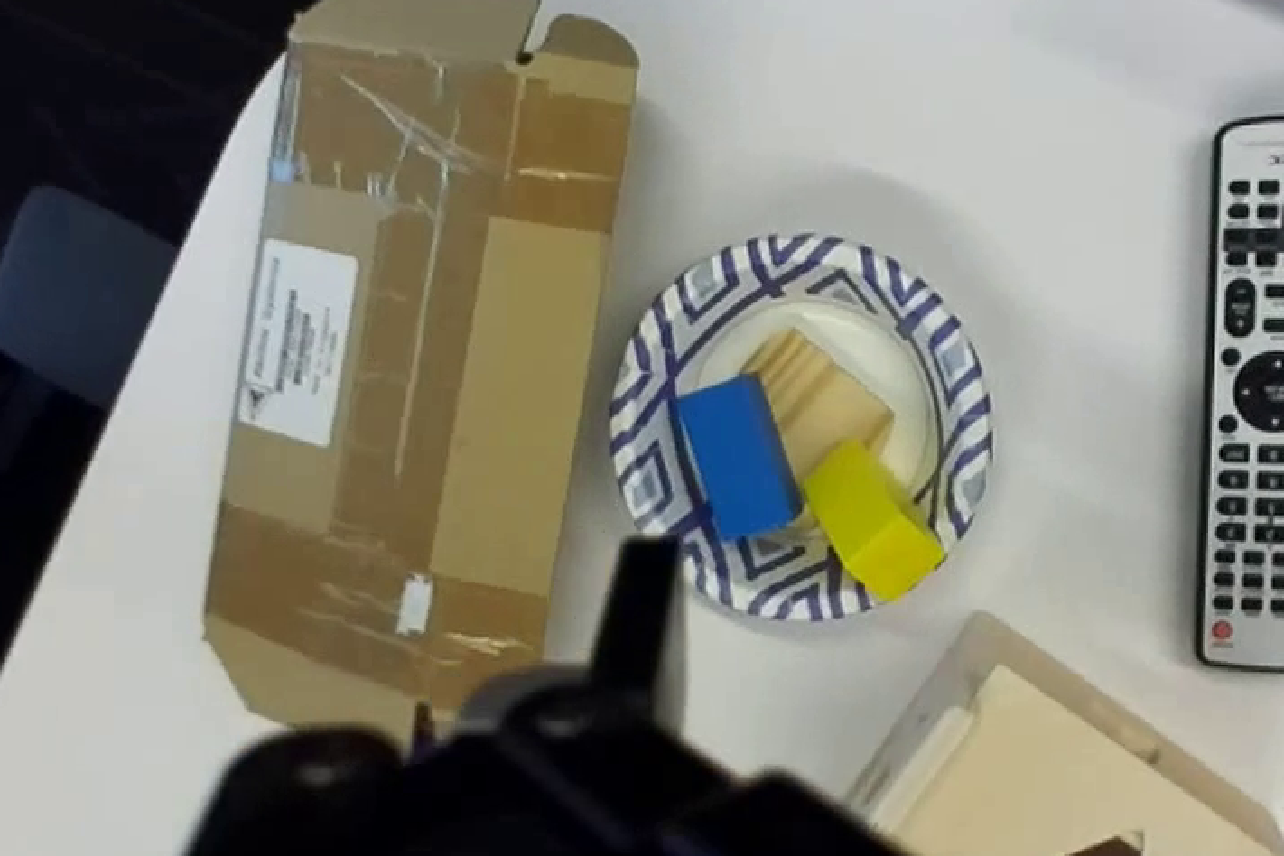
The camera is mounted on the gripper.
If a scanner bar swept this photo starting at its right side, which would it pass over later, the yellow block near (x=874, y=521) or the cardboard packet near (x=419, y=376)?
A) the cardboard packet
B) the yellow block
A) the cardboard packet
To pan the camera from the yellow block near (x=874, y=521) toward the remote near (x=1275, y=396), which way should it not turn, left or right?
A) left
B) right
A) left
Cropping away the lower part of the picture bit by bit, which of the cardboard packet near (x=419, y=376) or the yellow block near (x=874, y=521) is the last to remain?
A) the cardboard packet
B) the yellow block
A) the cardboard packet
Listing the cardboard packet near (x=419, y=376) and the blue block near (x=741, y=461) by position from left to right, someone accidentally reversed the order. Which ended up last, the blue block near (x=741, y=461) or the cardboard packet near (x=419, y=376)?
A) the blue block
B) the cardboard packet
B) the cardboard packet
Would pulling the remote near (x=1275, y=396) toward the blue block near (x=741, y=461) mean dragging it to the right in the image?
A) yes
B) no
B) no
